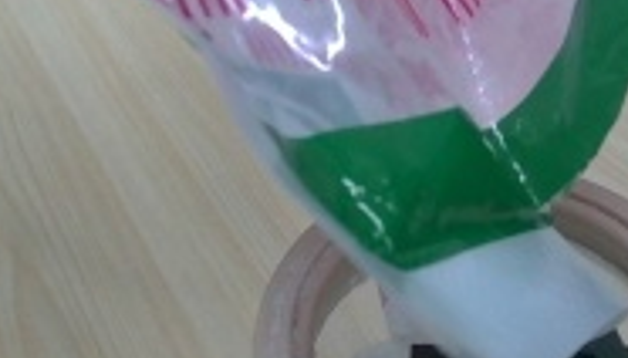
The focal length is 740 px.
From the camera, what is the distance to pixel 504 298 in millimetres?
79

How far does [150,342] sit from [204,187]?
0.234 ft

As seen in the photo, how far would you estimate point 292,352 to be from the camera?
0.388 feet

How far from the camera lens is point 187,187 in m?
0.293

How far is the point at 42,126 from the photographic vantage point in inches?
13.02

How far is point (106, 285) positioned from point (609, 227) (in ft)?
0.596

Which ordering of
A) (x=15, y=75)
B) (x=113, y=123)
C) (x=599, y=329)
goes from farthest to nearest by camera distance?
(x=15, y=75)
(x=113, y=123)
(x=599, y=329)

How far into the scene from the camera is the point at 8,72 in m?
0.365

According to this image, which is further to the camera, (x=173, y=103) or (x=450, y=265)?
(x=173, y=103)

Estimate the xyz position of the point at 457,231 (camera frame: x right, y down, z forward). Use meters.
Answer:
(0.016, 0.006, 0.082)

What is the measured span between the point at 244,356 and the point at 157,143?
4.56 inches

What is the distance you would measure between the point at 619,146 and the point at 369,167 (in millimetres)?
232

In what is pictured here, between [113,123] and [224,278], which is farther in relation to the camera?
[113,123]

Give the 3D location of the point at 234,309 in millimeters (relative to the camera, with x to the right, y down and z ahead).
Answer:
(-25, 43, 246)

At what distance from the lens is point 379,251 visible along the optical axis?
0.081m

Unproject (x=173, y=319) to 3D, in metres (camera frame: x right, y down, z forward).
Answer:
(-0.044, 0.046, 0.246)

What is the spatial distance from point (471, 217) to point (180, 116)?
256 millimetres

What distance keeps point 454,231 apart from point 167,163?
0.234m

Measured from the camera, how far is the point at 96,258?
271 mm

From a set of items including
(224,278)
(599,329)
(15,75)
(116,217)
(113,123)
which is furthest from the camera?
(15,75)

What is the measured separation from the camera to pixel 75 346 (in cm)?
24.2

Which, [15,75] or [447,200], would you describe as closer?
[447,200]

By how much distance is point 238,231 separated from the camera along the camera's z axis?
272mm
